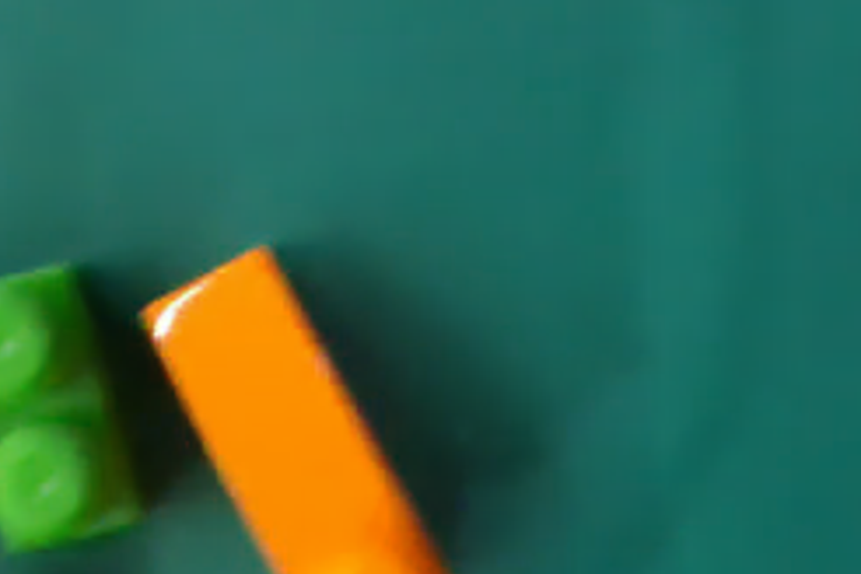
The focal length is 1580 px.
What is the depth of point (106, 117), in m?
0.38
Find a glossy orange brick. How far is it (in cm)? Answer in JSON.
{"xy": [302, 456], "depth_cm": 35.0}
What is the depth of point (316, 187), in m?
0.38
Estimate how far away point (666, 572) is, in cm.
38.9
